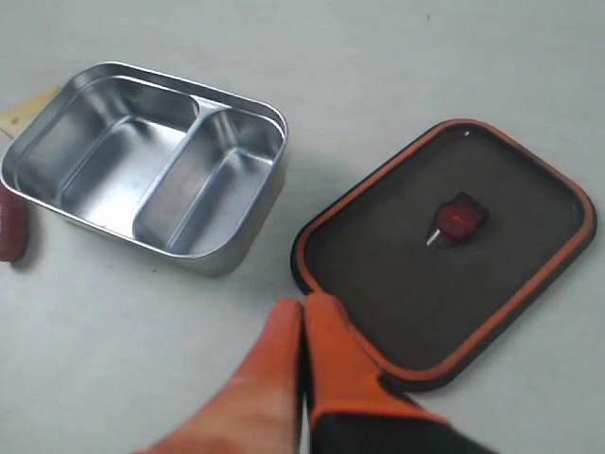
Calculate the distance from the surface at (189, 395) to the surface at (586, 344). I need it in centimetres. 27.6 centimetres.
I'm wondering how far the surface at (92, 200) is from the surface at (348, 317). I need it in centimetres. 25.0 centimetres.
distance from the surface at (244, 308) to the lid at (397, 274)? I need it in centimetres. 12.0 centimetres.
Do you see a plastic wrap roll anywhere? No.
